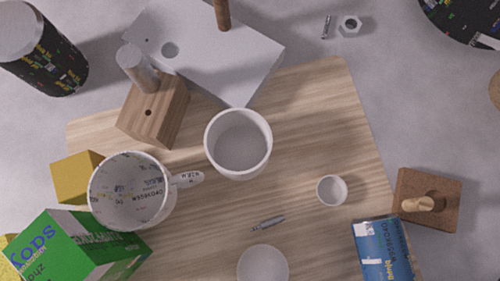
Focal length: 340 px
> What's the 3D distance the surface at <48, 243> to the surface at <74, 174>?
12.6 centimetres
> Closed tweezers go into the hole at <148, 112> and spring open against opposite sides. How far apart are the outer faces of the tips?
0.8 centimetres
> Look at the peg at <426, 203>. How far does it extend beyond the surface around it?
4.4 centimetres
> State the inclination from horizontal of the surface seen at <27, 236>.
0 deg
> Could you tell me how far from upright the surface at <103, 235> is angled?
0 deg
